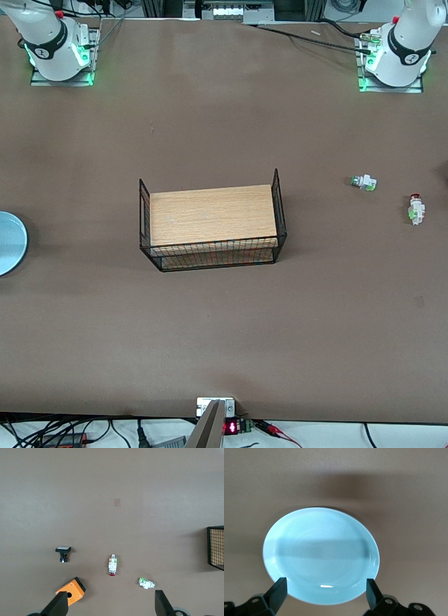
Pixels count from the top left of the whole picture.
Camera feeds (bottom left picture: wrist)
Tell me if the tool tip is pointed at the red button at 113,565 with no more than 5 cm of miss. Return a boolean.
False
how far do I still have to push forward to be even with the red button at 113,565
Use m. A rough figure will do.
About 0.41 m, forward only.
